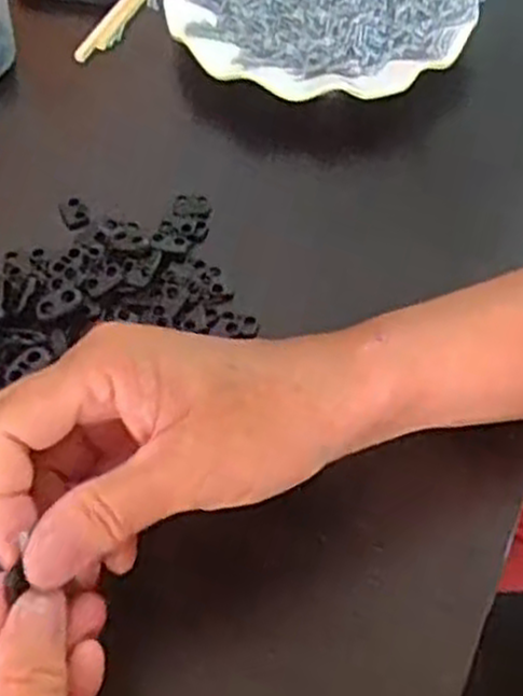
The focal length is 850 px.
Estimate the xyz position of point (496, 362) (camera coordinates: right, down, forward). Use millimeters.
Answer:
(84, 5, 300)

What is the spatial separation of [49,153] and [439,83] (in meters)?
0.23

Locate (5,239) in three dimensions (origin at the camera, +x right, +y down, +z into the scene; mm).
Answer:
(-127, -55, 426)

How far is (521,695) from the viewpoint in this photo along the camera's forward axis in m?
0.45

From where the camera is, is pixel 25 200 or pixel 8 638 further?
pixel 25 200

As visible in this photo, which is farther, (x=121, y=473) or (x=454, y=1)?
(x=454, y=1)

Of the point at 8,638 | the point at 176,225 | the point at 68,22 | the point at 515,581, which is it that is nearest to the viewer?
the point at 8,638

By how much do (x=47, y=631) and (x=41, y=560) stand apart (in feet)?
0.06

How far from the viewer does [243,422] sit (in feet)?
0.87

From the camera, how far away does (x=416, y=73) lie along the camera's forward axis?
0.45 m

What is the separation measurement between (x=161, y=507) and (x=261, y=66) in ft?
0.96

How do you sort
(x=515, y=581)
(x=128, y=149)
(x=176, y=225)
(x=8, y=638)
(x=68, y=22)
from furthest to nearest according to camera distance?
1. (x=515, y=581)
2. (x=68, y=22)
3. (x=128, y=149)
4. (x=176, y=225)
5. (x=8, y=638)

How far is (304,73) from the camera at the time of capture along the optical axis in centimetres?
46.9

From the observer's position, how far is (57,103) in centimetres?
49.0

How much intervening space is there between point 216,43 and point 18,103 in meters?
0.12

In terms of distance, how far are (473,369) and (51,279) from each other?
0.20 m

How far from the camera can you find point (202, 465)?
0.873 ft

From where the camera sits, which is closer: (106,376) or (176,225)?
(106,376)

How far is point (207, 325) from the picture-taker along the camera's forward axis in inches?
15.12

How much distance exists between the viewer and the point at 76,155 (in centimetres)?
46.1

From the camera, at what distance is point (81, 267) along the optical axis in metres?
0.40

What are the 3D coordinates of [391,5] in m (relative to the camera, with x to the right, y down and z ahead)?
(0.079, -0.208, 0.494)

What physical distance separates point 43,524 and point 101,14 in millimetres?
374
